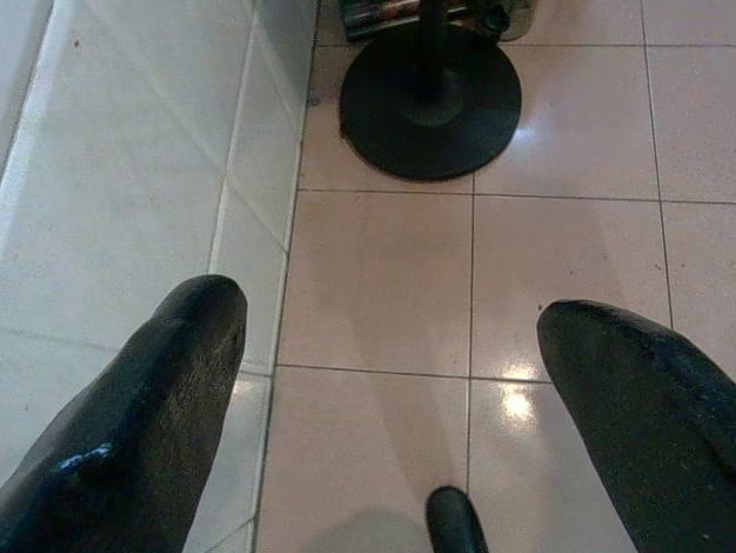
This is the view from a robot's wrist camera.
Any idea how far the surface at (483, 402) is from the surface at (246, 60), in millimetres? Roughly is fine. Don't use digits.
five hundred thirty-nine millimetres
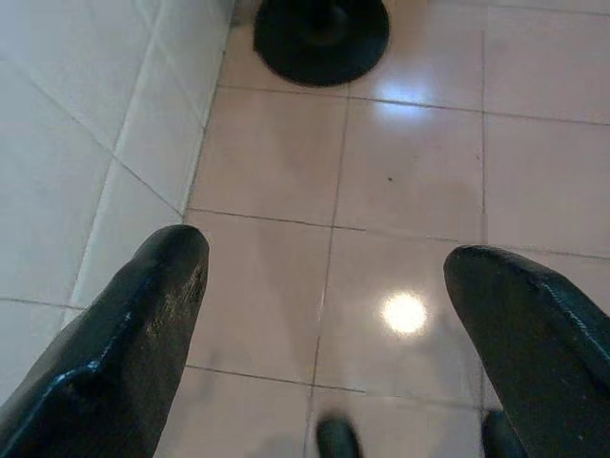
Any idea how far the surface at (375, 64) is from the surface at (24, 290), in millimetres? Roughly is fine. Don't use digits.
seven hundred seventy-one millimetres
